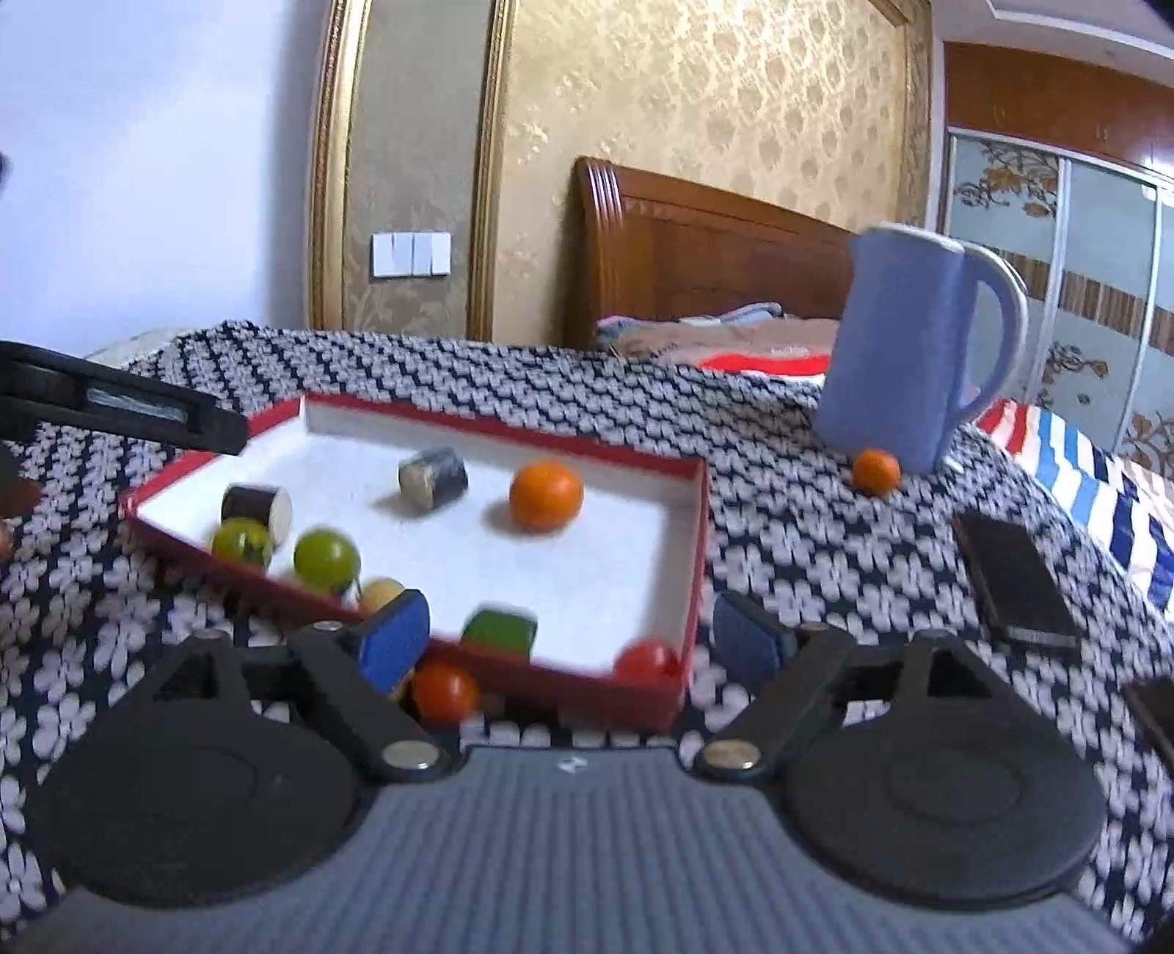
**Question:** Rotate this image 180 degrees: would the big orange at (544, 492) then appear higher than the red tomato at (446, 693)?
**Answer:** no

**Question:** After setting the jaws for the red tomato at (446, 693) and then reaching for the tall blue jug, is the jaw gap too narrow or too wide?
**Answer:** too narrow

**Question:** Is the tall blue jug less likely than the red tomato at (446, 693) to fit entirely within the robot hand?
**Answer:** yes

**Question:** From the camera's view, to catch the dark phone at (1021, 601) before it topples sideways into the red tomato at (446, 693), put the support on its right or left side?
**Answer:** left

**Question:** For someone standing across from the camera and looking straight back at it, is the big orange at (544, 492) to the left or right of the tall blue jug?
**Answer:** right

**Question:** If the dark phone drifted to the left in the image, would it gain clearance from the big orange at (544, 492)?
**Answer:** no

